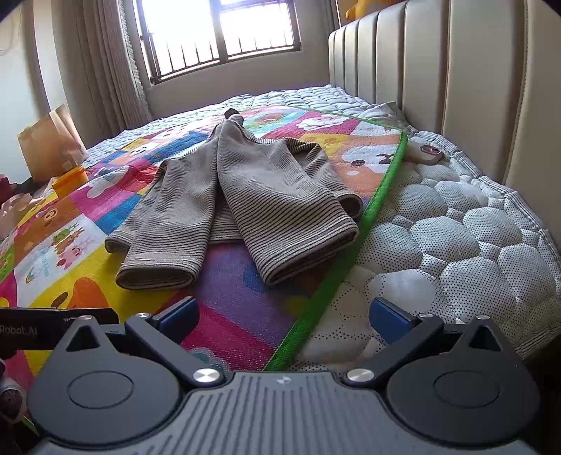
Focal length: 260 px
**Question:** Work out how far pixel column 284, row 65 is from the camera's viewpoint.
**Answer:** Approximately 192.4cm.

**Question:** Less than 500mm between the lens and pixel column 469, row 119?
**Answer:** Yep.

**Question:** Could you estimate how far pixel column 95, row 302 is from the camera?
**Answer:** Approximately 21.7cm.

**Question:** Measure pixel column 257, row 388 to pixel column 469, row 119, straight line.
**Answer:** Approximately 47.3cm.

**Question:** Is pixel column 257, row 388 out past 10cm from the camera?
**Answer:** Nope.

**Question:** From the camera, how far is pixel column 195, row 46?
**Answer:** Approximately 182.3cm.

